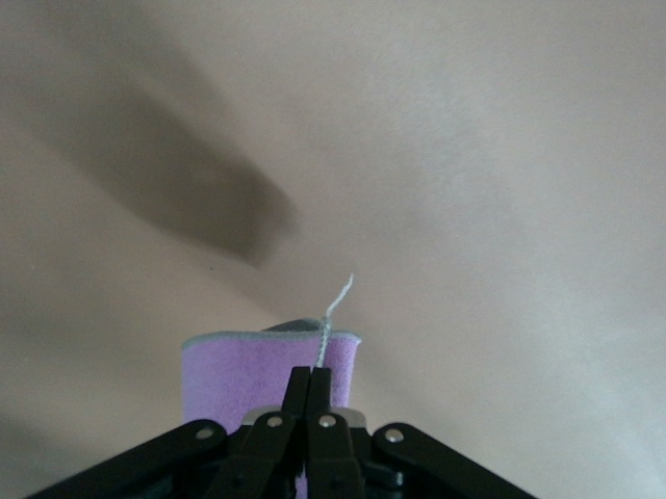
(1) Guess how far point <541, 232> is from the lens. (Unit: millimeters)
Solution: 356 mm.
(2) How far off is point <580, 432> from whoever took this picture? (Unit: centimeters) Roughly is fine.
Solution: 60 cm.
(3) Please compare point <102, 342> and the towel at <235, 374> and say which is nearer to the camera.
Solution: The towel at <235, 374>.
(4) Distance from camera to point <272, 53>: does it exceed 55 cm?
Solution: No.
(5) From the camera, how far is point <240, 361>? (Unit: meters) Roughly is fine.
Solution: 0.19 m.
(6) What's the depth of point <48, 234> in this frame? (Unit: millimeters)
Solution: 314 mm.
